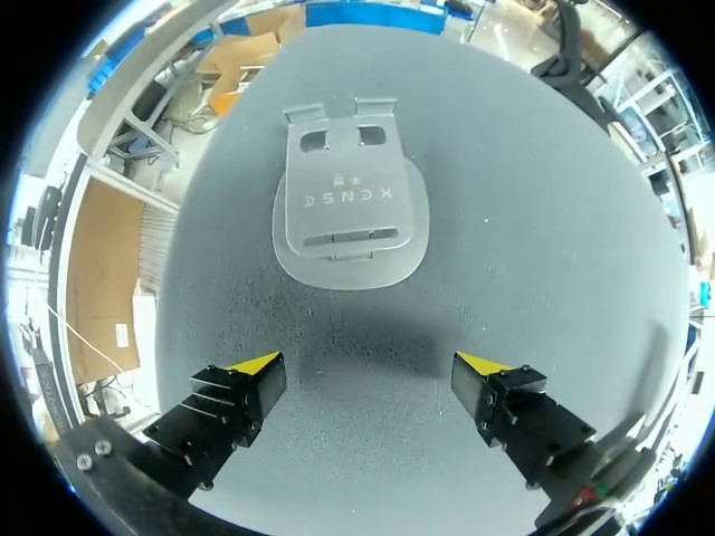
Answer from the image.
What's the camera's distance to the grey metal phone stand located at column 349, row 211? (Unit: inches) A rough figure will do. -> About 4 in from the camera.
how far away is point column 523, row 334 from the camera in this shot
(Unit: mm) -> Around 120 mm.
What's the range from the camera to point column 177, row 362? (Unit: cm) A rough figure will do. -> The camera is 11 cm from point column 177, row 362.
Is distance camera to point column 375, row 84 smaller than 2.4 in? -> No
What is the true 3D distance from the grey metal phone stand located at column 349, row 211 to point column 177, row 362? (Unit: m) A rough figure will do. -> About 0.15 m.
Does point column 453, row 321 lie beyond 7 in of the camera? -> No
